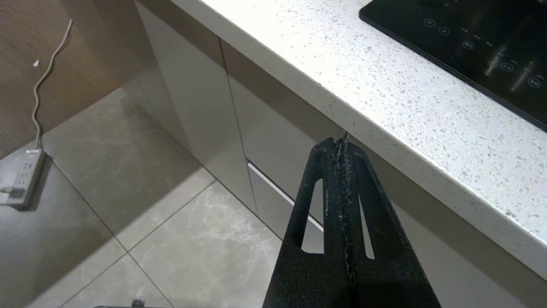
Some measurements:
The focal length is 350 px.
If you stretched a string from pixel (x=135, y=98) straight to pixel (x=92, y=98), how long would it be?
Answer: ~28 centimetres
For this image, determine the depth of the power strip. Not visible? Then just say "can't see it".
Answer: 123 centimetres.
Pixel (x=196, y=299) or the cooktop at (x=523, y=54), farther from camera? Not visible? Then just say "can't see it".
Answer: Pixel (x=196, y=299), I'd say.
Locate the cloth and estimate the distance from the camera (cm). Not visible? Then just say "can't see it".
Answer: can't see it
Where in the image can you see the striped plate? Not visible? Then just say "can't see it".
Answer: can't see it
